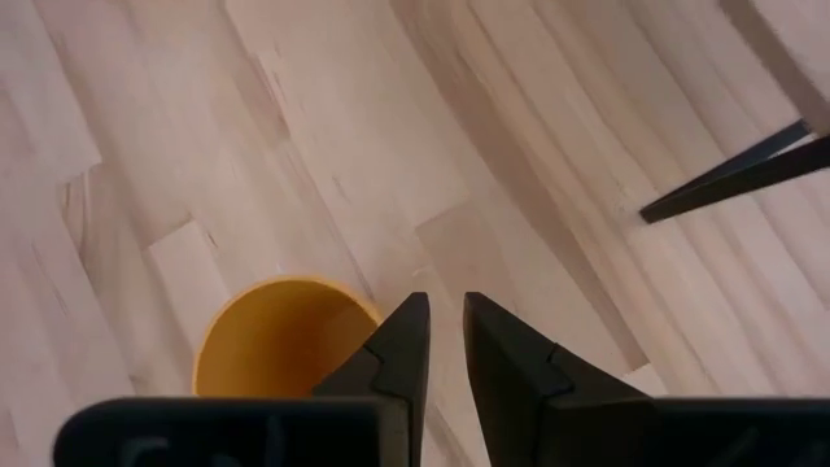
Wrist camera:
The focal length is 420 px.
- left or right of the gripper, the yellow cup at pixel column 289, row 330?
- Left.
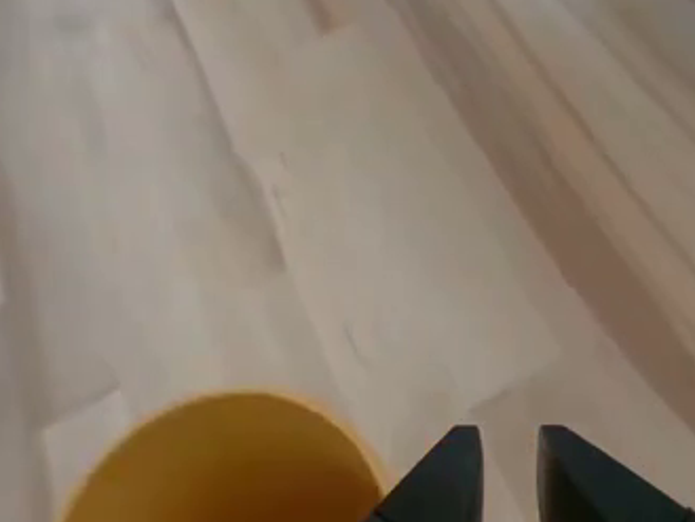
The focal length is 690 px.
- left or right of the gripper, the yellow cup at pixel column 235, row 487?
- Left.
